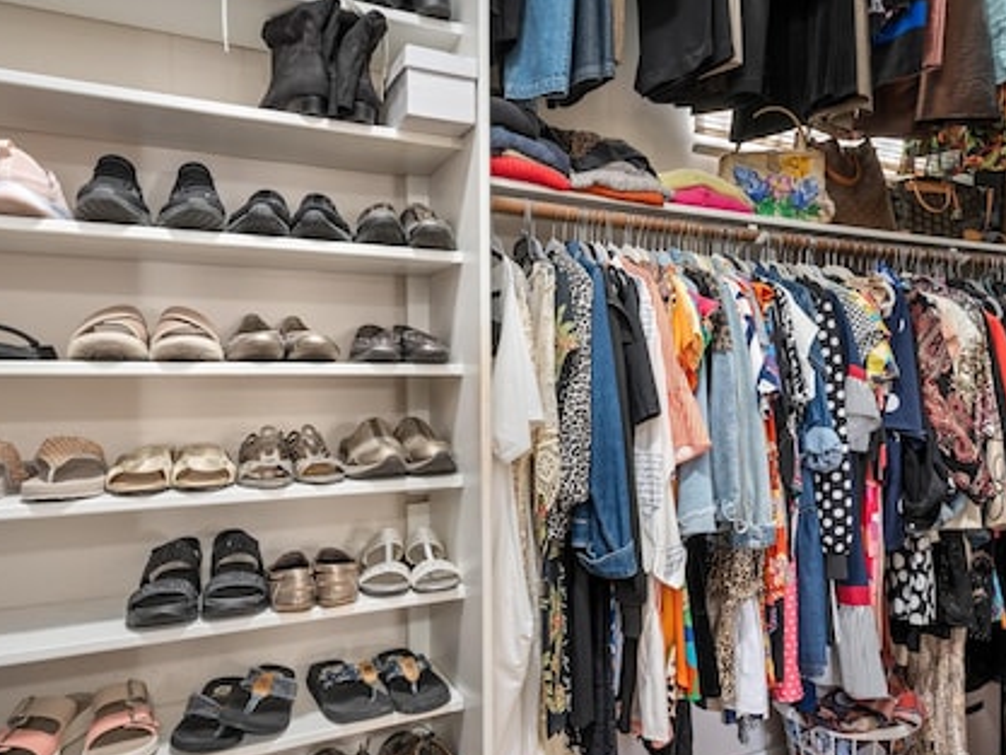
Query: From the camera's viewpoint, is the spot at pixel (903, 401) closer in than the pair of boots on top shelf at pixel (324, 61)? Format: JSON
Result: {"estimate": false}
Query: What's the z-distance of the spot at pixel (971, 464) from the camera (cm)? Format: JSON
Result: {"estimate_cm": 215.1}
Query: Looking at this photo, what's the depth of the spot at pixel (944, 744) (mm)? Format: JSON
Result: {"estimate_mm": 2369}
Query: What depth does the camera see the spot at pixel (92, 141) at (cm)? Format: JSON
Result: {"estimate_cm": 175.2}
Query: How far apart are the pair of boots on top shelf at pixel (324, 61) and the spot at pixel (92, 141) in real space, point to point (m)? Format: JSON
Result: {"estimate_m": 0.533}
